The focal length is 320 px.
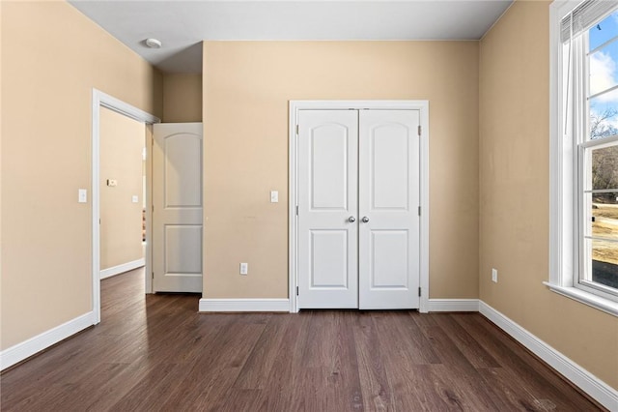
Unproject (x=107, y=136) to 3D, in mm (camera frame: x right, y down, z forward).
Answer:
(-3014, -1034, 4730)

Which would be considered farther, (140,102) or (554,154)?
(140,102)

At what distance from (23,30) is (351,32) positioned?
2.64 m

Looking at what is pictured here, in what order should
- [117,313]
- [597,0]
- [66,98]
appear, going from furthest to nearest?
[117,313]
[66,98]
[597,0]

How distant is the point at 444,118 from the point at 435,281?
168 cm

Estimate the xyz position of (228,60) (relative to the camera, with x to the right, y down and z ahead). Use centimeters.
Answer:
(-84, -151, 327)

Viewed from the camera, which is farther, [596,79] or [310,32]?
[310,32]

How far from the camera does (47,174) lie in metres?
2.46

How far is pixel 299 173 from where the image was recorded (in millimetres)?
3262

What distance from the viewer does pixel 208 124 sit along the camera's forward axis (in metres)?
3.28

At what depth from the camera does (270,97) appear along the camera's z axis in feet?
10.7

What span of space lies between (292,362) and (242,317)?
1033 mm

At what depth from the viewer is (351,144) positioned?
325cm

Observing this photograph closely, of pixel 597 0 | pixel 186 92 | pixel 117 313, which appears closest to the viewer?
pixel 597 0

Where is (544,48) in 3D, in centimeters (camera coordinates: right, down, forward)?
(169, -113, 227)

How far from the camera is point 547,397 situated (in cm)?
181

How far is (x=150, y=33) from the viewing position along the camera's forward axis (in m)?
3.11

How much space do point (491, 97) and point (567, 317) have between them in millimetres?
1997

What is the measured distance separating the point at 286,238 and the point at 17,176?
217 cm

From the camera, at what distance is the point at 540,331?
2.29 meters

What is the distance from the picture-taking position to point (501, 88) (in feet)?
9.27

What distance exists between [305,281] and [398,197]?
1292 millimetres

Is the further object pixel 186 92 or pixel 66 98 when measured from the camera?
pixel 186 92
